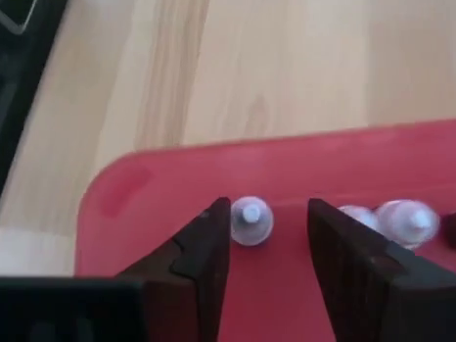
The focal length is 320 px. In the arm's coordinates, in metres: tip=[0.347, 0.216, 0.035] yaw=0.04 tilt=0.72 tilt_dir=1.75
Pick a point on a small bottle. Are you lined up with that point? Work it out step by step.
Small bottle: pixel (250, 222)
Going straight down, the gripper lands at: (273, 225)
Gap right in the image ≈ -0.008 m
Gap up in the image ≈ 0.000 m
Image right, in the arm's axes = (cos(yaw), sin(yaw)) = (cos(0.04), sin(0.04)) = (0.999, 0.040)
Image up, in the arm's axes = (-sin(yaw), cos(yaw)) = (-0.040, 0.999)
Move = gap right * image right + gap up * image up = -0.008 * (0.999, 0.040) + 0.000 * (-0.040, 0.999) = (-0.008, 0.000) m
New position = tip + move = (0.347, 0.216) + (-0.008, 0.000) = (0.339, 0.216) m
Length of the move = sqrt((-0.008)^2 + 0.000^2) = 0.008 m
Lined up (within 0.02 m)? 0.008 < 0.02, so yes
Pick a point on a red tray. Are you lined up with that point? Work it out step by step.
Red tray: pixel (174, 185)
Going straight down, the gripper lands at: (273, 225)
Gap right in the image ≈ -0.048 m
Gap up in the image ≈ 0.024 m
Image right, in the arm's axes = (cos(yaw), sin(yaw)) = (cos(0.04), sin(0.04)) = (0.999, 0.040)
Image up, in the arm's axes = (-sin(yaw), cos(yaw)) = (-0.040, 0.999)
Move = gap right * image right + gap up * image up = -0.048 * (0.999, 0.040) + 0.024 * (-0.040, 0.999) = (-0.049, 0.022) m
New position = tip + move = (0.347, 0.216) + (-0.049, 0.022) = (0.298, 0.238) m
Length of the move = sqrt((-0.049)^2 + 0.022^2) = 0.054 m
Lined up (within 0.02 m)? 0.054 >= 0.02, so no
